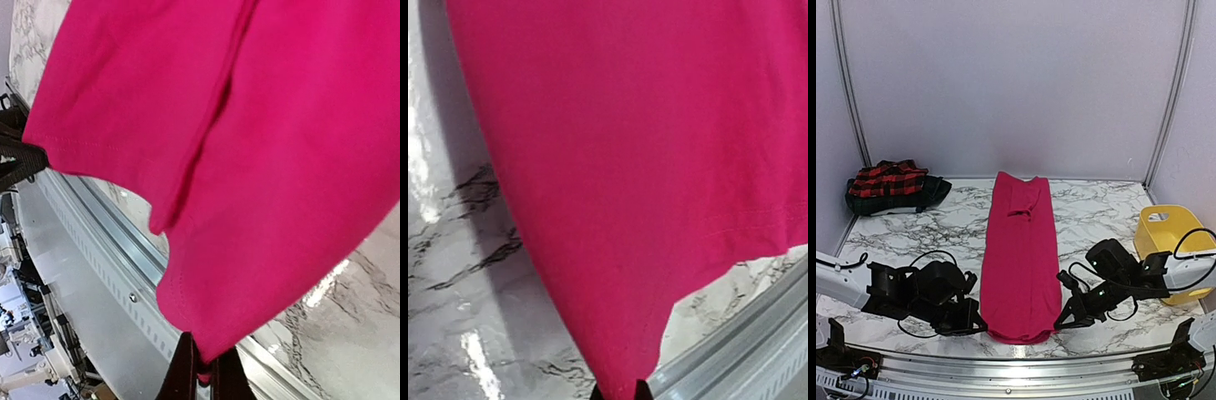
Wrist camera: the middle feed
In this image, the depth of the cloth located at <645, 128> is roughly 126 mm.
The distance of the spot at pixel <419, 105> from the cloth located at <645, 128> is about 73 mm.
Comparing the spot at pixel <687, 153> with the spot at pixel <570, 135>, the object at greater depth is the spot at pixel <687, 153>.
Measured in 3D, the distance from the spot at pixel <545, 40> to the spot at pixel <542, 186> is 42 mm.
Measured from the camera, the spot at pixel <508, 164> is 97 mm away.
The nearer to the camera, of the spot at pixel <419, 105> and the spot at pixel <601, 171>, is the spot at pixel <419, 105>.
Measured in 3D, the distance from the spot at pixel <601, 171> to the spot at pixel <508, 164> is 30 mm.
